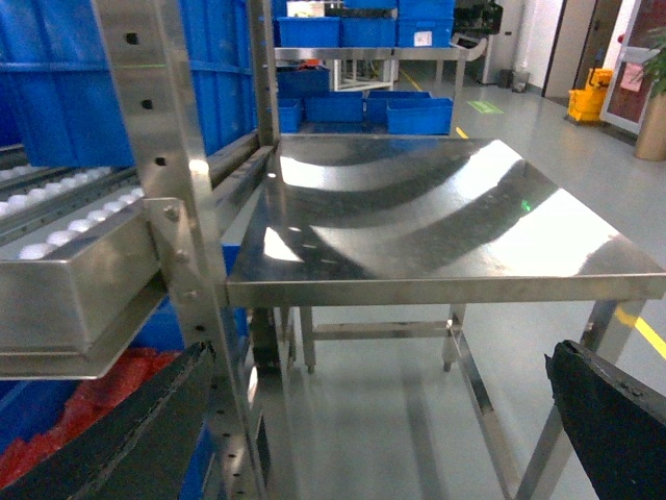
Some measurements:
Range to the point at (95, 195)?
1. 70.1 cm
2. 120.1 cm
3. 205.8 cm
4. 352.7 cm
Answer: 1.
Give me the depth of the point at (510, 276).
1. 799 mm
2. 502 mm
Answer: 2.
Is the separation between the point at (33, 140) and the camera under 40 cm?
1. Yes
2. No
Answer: 2.
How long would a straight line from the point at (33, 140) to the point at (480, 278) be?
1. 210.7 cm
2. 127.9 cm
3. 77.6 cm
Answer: 3.
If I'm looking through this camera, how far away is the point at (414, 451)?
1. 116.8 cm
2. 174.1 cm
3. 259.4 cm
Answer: 1.
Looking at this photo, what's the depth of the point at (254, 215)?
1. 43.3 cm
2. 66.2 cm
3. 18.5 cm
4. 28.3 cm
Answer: 2.
